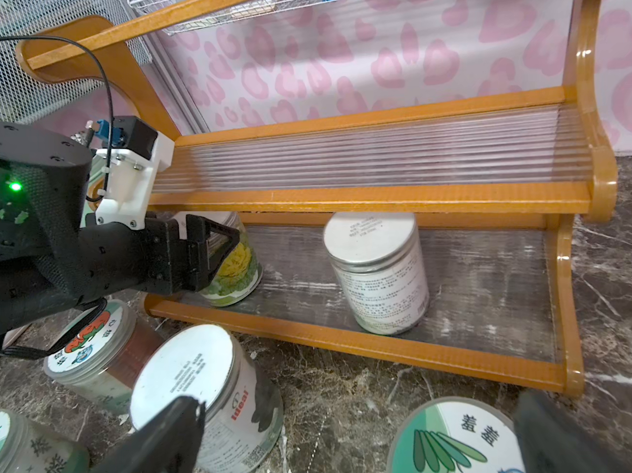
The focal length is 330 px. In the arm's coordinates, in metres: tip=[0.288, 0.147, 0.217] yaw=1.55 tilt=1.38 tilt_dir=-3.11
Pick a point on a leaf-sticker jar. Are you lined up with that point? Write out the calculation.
Leaf-sticker jar: pixel (446, 466)
Where the gripper would land if it went straight down: below the picture
Gap right in the picture ≈ 0.020 m
Gap up in the picture ≈ 0.024 m
Picture right, in the arm's axes = (cos(yaw), sin(yaw)) = (cos(1.55), sin(1.55)) = (0.021, 1.000)
Picture up, in the arm's axes = (-sin(yaw), cos(yaw)) = (-1.000, 0.021)
Move = gap right × picture right + gap up × picture up = 0.020 × (0.021, 1.000) + 0.024 × (-1.000, 0.021) = (-0.024, 0.021) m
Target = tip + move = (0.288, 0.147) + (-0.024, 0.021) = (0.264, 0.168) m
Length of the move = √((-0.024)² + 0.021²) = 0.032 m
Lined up (within 0.02 m)? 0.032 ≥ 0.02, so no
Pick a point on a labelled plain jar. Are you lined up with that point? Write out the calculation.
Labelled plain jar: pixel (375, 273)
Where the gripper would land if it went straight down: below the picture
Gap right in the picture ≈ -0.009 m
Gap up in the picture ≈ 0.151 m
Picture right, in the arm's axes = (cos(yaw), sin(yaw)) = (cos(1.55), sin(1.55)) = (0.021, 1.000)
Picture up, in the arm's axes = (-sin(yaw), cos(yaw)) = (-1.000, 0.021)
Move = gap right × picture right + gap up × picture up = -0.009 × (0.021, 1.000) + 0.151 × (-1.000, 0.021) = (-0.151, -0.006) m
Target = tip + move = (0.288, 0.147) + (-0.151, -0.006) = (0.137, 0.141) m
Length of the move = √((-0.151)² + (-0.006)²) = 0.151 m
Lined up (within 0.02 m)? 0.151 ≥ 0.02, so no
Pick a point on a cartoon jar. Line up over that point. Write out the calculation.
Cartoon jar: pixel (91, 344)
Where the gripper would land if it went straight down: below the picture
Gap right in the picture ≈ -0.304 m
Gap up in the picture ≈ 0.146 m
Picture right, in the arm's axes = (cos(yaw), sin(yaw)) = (cos(1.55), sin(1.55)) = (0.021, 1.000)
Picture up, in the arm's axes = (-sin(yaw), cos(yaw)) = (-1.000, 0.021)
Move = gap right × picture right + gap up × picture up = -0.304 × (0.021, 1.000) + 0.146 × (-1.000, 0.021) = (-0.152, -0.301) m
Target = tip + move = (0.288, 0.147) + (-0.152, -0.301) = (0.136, -0.154) m
Length of the move = √((-0.152)² + (-0.301)²) = 0.337 m
Lined up to begin with (within 0.02 m)? 0.337 ≥ 0.02, so no
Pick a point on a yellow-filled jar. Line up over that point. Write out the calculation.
Yellow-filled jar: pixel (239, 271)
Where the gripper would land if it went straight down: below the picture
Gap right in the picture ≈ -0.185 m
Gap up in the picture ≈ 0.240 m
Picture right, in the arm's axes = (cos(yaw), sin(yaw)) = (cos(1.55), sin(1.55)) = (0.021, 1.000)
Picture up, in the arm's axes = (-sin(yaw), cos(yaw)) = (-1.000, 0.021)
Move = gap right × picture right + gap up × picture up = -0.185 × (0.021, 1.000) + 0.240 × (-1.000, 0.021) = (-0.244, -0.180) m
Target = tip + move = (0.288, 0.147) + (-0.244, -0.180) = (0.044, -0.033) m
Length of the move = √((-0.244)² + (-0.180)²) = 0.303 m
Lined up to begin with (within 0.02 m)? 0.303 ≥ 0.02, so no
